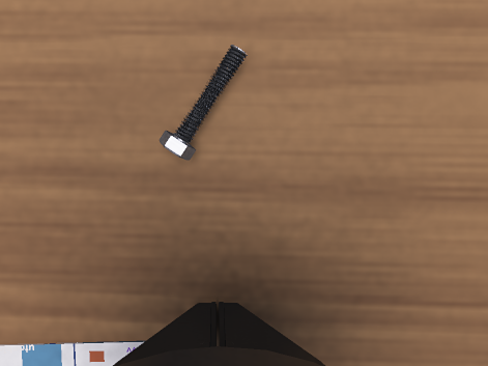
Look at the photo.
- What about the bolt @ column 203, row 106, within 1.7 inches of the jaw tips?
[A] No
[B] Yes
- A
